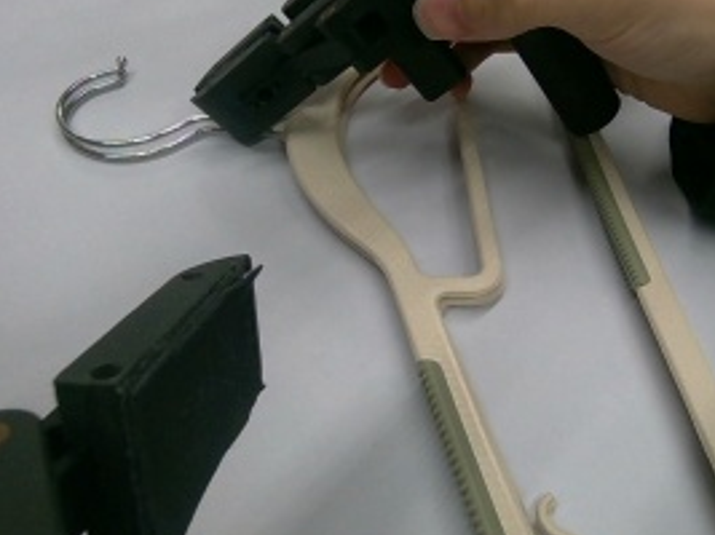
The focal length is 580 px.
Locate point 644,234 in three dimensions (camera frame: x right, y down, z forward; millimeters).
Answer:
(102, -12, 195)

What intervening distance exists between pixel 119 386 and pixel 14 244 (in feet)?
0.482

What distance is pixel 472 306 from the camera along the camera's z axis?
18.0 centimetres

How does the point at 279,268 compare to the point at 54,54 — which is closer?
the point at 279,268

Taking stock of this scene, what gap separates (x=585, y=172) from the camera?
218 mm

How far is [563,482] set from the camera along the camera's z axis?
0.146 m

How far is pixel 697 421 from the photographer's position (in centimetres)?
15.3

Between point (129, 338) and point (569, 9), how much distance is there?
14.6 centimetres

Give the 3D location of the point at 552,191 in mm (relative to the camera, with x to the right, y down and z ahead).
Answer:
(75, -29, 214)

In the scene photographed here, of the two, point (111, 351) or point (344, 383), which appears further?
point (344, 383)

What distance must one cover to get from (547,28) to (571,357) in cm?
10.9

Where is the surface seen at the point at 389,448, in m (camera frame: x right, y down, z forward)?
(0.009, 0.046, 0.150)

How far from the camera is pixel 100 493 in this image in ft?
0.226

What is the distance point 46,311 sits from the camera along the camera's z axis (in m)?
0.173

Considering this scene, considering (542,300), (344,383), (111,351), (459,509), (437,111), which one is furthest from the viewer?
(437,111)

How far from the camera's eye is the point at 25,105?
9.02 inches

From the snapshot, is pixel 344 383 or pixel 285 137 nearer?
pixel 344 383

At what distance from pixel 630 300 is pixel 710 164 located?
6.7 centimetres

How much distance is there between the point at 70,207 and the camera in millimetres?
198

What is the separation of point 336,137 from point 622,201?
10.9 centimetres

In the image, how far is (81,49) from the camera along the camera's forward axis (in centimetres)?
25.3

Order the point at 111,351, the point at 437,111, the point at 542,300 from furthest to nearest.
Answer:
the point at 437,111 → the point at 542,300 → the point at 111,351

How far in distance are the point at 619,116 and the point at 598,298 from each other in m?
0.108
